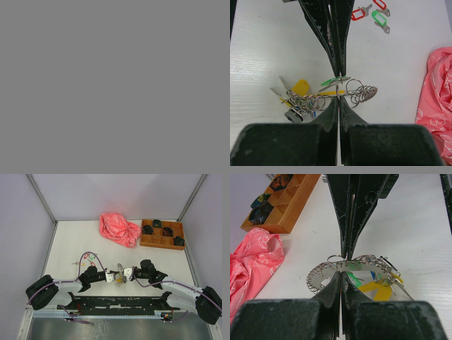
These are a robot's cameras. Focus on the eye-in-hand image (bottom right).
- point x=425, y=237 depth value (millimetres): 238
- estimated 3D distance, point x=425, y=237 to point x=394, y=215 (millimetres): 81
- point x=383, y=334 depth (millimetres): 28
